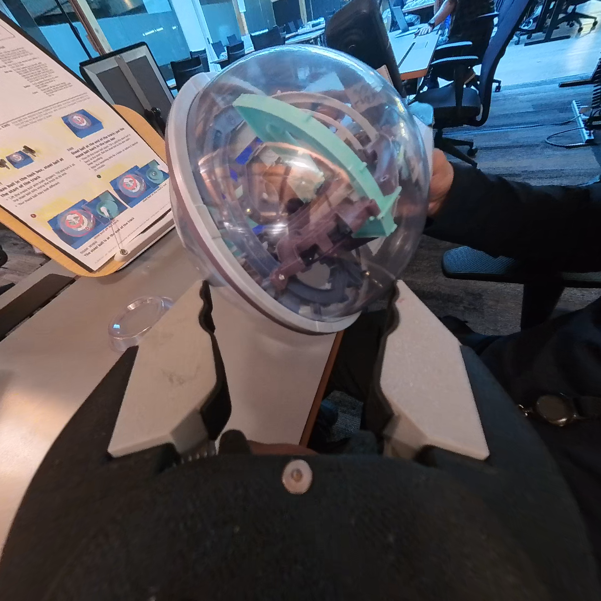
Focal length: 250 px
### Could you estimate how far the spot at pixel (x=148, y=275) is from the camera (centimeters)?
50.3 cm

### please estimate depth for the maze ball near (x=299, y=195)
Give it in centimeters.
10.9 cm

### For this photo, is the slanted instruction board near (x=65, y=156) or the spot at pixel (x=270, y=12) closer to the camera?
The slanted instruction board near (x=65, y=156)

